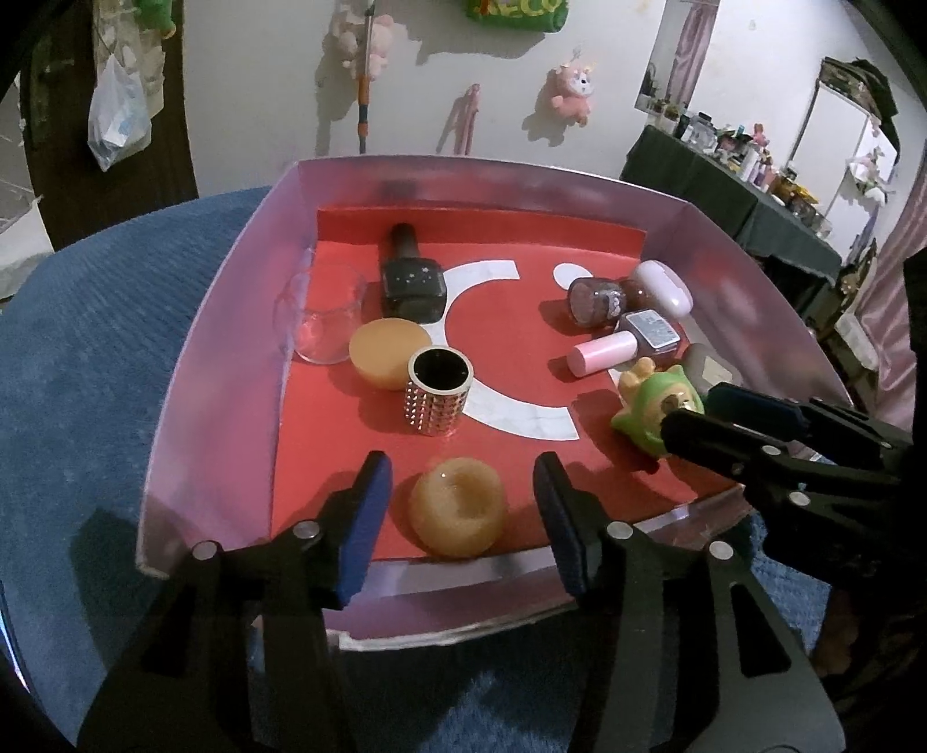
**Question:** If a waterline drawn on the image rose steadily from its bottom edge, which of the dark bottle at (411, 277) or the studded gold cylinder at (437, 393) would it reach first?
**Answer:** The studded gold cylinder.

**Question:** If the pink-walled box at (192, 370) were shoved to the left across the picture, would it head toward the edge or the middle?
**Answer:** The edge.

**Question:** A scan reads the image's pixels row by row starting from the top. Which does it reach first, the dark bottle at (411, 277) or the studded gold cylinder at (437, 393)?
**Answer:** The dark bottle.

